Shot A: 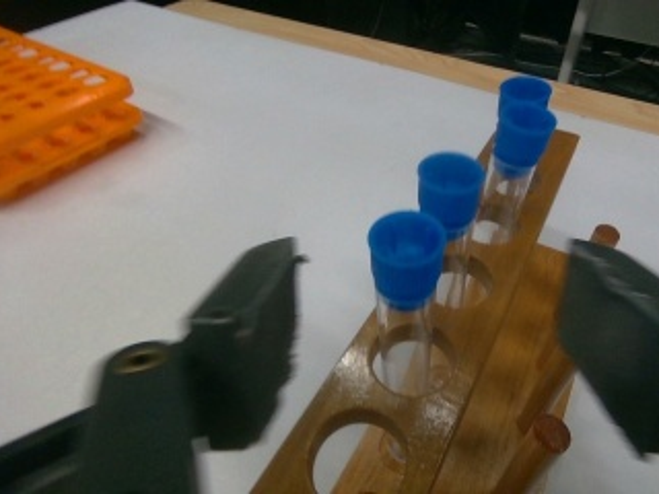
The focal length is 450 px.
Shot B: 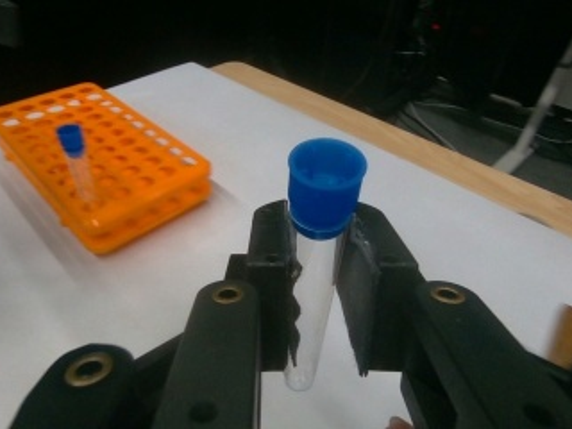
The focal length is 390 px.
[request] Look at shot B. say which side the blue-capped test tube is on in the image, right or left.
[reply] left
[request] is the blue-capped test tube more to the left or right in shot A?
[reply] right
